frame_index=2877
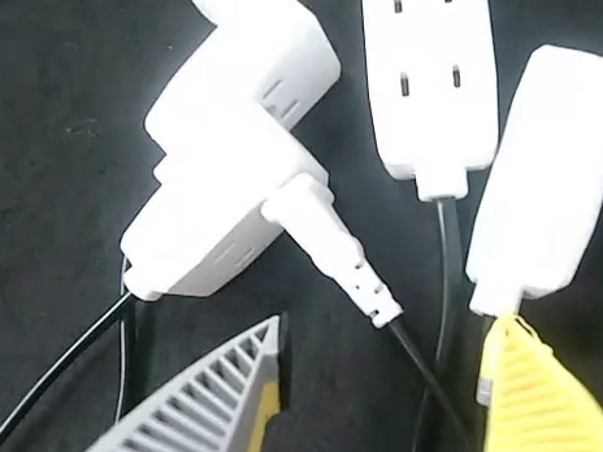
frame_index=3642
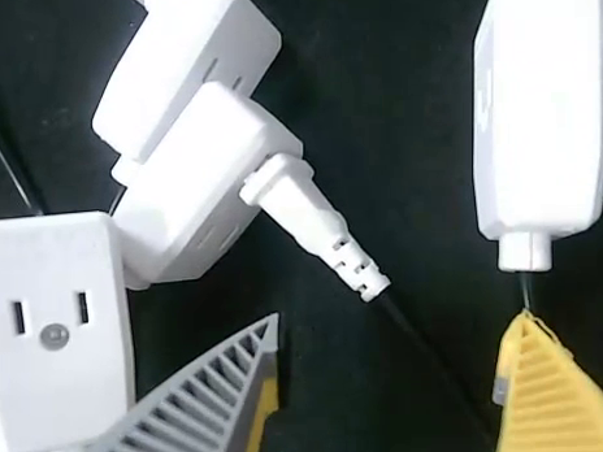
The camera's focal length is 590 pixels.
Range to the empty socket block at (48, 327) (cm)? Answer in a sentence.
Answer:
It's about 12.1cm away.
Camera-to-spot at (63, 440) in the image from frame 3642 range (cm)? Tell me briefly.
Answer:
12.0cm, roughly.
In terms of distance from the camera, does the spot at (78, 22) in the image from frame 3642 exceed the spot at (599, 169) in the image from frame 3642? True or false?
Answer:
True.
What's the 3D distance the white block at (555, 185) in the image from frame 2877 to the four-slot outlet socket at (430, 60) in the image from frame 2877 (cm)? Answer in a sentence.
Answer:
My estimate is 4.4cm.
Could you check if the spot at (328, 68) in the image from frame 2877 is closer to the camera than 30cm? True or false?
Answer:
True.
